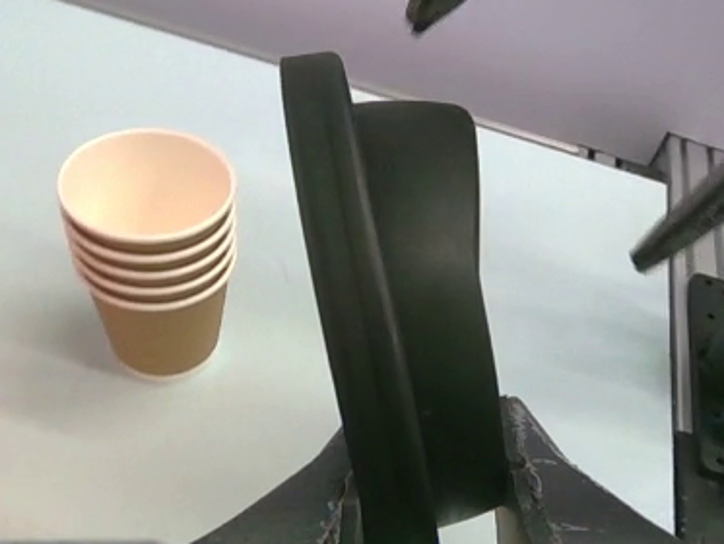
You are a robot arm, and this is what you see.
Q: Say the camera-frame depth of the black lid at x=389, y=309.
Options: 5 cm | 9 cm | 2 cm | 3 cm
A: 9 cm
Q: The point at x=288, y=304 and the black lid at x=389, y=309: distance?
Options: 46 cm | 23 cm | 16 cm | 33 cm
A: 46 cm
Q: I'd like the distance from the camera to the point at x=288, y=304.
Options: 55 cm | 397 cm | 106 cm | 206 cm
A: 55 cm
